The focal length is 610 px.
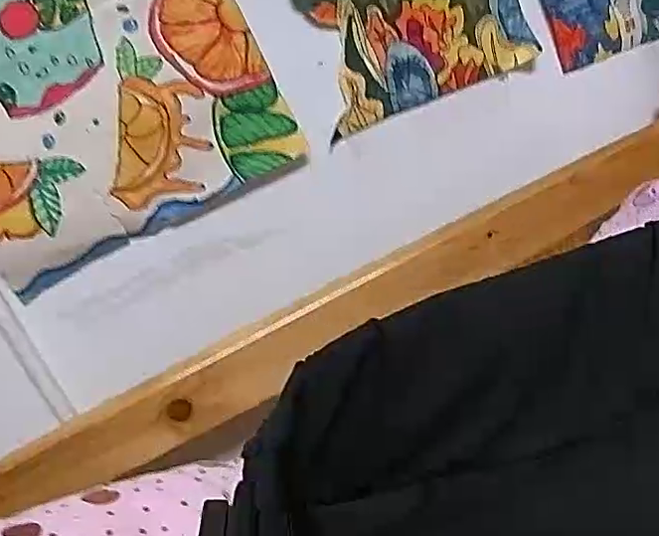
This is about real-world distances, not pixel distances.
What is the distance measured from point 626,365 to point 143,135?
38.3 cm

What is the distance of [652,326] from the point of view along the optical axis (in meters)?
0.136

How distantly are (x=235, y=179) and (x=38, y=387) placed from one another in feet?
0.755

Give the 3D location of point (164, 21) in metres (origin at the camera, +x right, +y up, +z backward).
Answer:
(-0.116, 0.188, -0.421)

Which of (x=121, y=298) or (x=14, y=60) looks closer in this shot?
(x=14, y=60)

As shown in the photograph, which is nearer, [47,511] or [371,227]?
[47,511]

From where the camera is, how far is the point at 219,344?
44.1cm

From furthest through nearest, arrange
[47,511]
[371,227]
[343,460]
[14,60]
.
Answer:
[371,227] → [14,60] → [47,511] → [343,460]

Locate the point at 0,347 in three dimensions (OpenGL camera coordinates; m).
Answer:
(-0.257, -0.057, -0.429)

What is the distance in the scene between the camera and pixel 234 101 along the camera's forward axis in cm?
45.4

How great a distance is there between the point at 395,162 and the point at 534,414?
39.9cm

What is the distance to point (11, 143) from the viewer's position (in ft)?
1.307

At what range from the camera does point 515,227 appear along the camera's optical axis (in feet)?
1.598

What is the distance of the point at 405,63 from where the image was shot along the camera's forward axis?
1.630 feet

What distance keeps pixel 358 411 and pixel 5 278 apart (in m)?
0.383

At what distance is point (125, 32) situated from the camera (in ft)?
1.353

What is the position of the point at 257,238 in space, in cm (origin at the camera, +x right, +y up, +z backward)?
(-5.6, 2.4, -48.4)

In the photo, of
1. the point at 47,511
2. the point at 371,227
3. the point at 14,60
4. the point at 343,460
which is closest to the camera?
the point at 343,460

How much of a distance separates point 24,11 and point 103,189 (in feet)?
0.498

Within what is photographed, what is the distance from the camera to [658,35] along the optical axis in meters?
0.587

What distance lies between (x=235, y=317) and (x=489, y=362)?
0.378m

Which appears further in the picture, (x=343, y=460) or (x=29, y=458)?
(x=29, y=458)

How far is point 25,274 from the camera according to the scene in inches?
16.71
